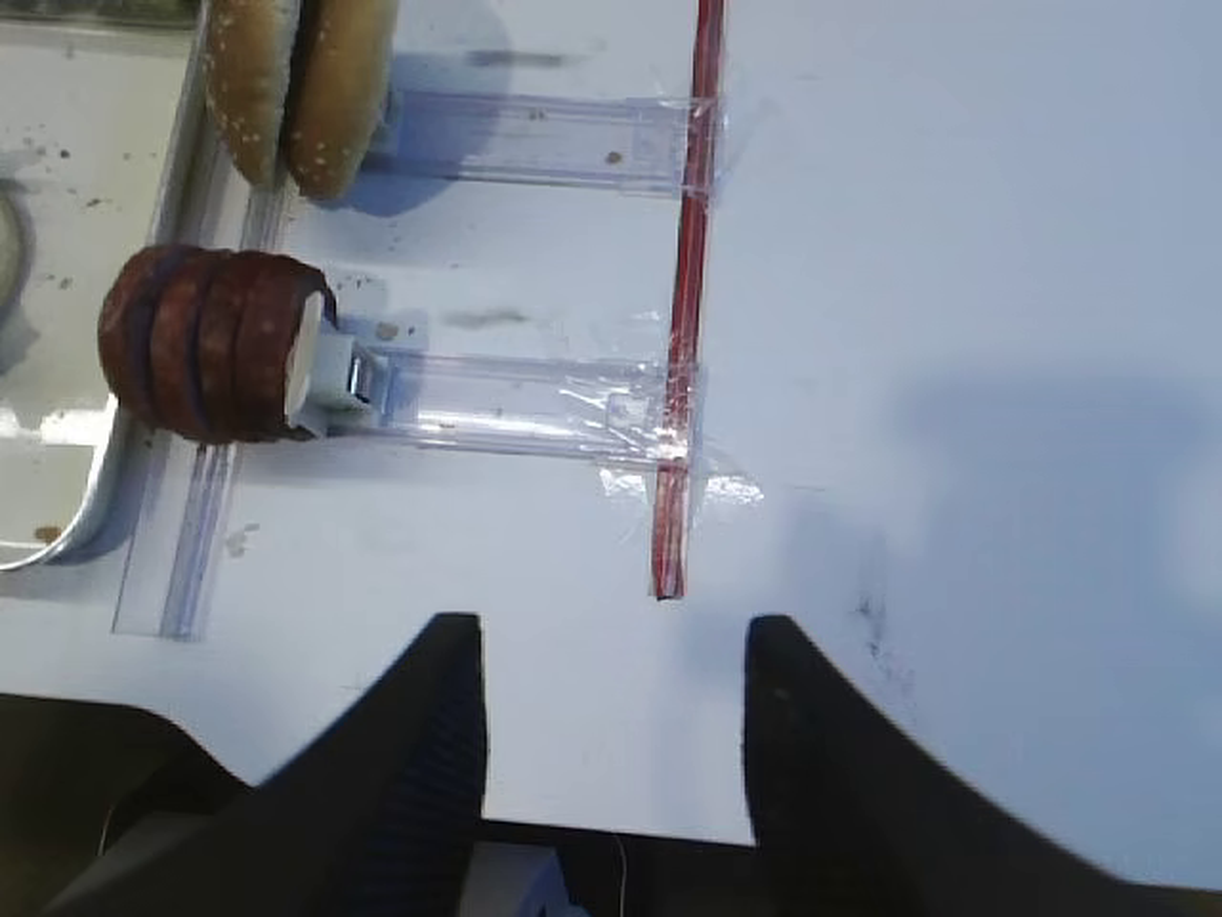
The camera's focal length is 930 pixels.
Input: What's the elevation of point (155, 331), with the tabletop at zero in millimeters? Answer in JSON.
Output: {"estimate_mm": 65}
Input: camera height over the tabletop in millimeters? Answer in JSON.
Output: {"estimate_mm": 327}
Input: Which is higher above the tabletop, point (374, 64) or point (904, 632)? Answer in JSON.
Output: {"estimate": "point (374, 64)"}
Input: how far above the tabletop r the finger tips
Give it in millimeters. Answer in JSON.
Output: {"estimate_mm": 203}
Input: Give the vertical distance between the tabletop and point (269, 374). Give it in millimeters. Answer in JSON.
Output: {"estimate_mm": 52}
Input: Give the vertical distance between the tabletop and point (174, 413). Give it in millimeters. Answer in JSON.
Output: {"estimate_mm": 49}
